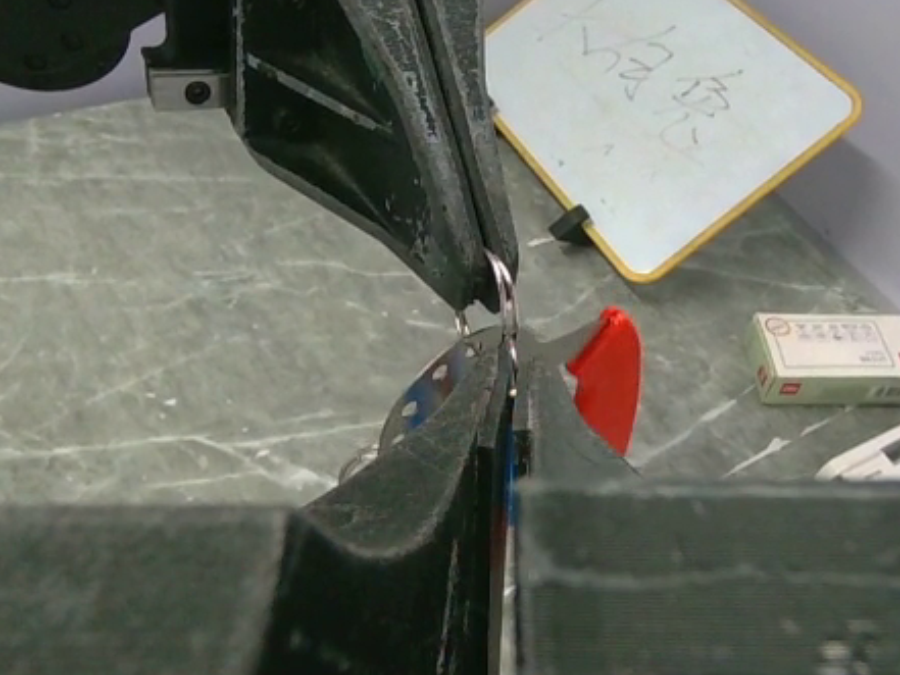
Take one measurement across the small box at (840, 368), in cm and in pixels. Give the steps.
Actual size ≈ 6.2 cm
Opposite edges: (840, 315), (840, 404)
Apparent size = 404 - 315 = 89 px
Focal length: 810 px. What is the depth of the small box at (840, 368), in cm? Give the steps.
Distance = focal length × actual size / apparent size = 810 × 6.2 / 89 = 56.4 cm
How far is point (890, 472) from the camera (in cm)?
48.7
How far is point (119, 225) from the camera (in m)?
0.57
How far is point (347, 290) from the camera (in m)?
0.56
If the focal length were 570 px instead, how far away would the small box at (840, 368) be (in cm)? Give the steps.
Distance = focal length × actual size / apparent size = 570 × 6.2 / 89 = 39.7 cm
